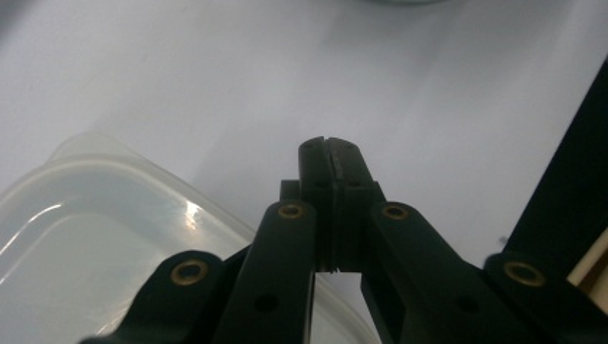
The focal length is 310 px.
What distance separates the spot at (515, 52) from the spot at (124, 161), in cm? The direct distance between the spot at (515, 52) and the spot at (124, 161) works out to 19.6 centimetres.
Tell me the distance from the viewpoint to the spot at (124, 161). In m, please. From where the picture was taken, the spot at (124, 161) is about 0.142 metres away.
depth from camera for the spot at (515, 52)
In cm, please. From the viewpoint of this photo, the spot at (515, 52) is 15.3 centimetres away.
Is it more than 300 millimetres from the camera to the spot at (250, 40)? no
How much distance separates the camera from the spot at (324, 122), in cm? The spot at (324, 122) is at a depth of 14.7 centimetres.
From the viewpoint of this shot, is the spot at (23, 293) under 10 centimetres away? no
